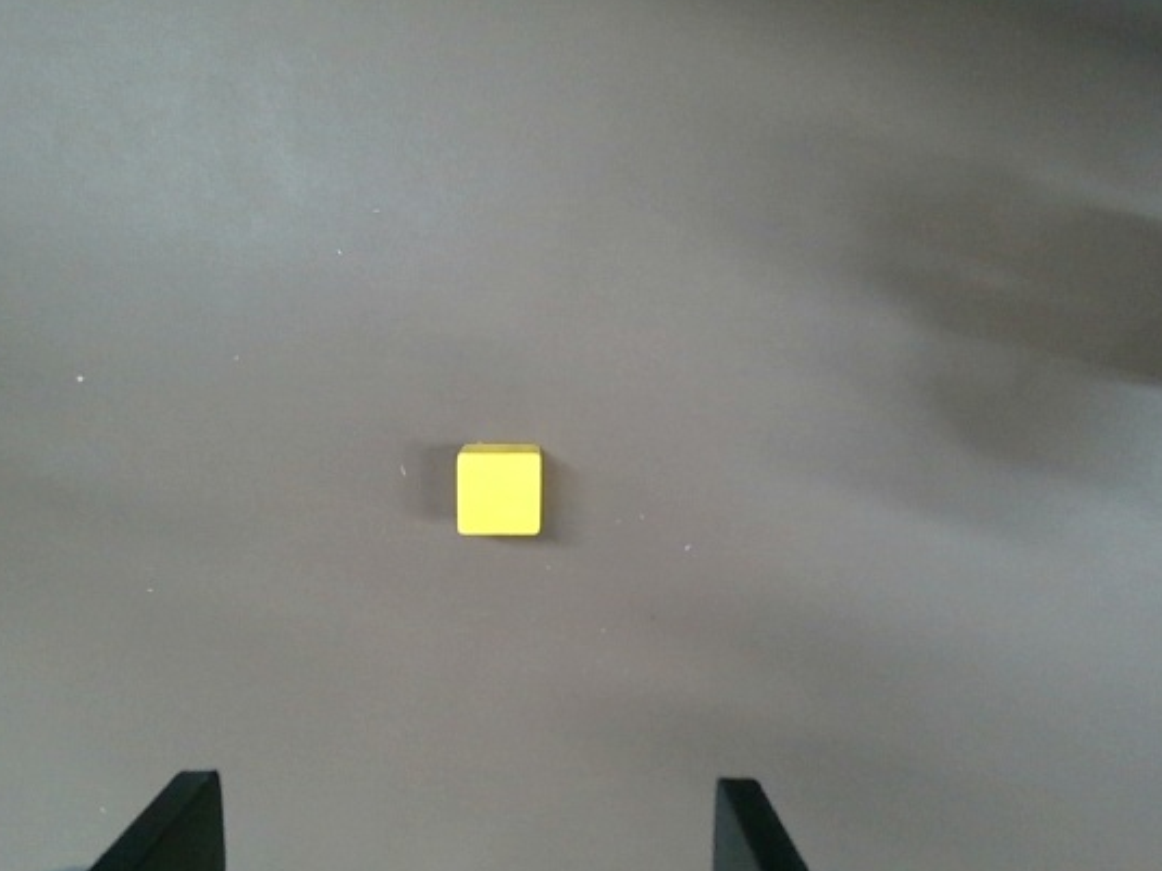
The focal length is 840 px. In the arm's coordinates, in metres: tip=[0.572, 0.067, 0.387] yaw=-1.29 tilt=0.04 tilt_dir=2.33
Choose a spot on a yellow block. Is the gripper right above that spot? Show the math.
Yellow block: at (499, 492)
Where the gripper would land: (531, 515)
Gap right in the image ~ -0.019 m
Gap up in the image ~ 0.014 m
Image right, in the arm's axes = (cos(yaw), sin(yaw)) = (cos(-1.29), sin(-1.29)) = (0.277, -0.961)
Image up, in the arm's axes = (-sin(yaw), cos(yaw)) = (0.961, 0.277)
Move = gap right * image right + gap up * image up = -0.019 * (0.277, -0.961) + 0.014 * (0.961, 0.277) = (0.008, 0.022) m
New position = tip + move = (0.572, 0.067) + (0.008, 0.022) = (0.580, 0.089) m
Length of the move = sqrt(0.008**2 + 0.022**2) = 0.023 m
Lined up (within 0.02 m)? 0.023 >= 0.02, so no
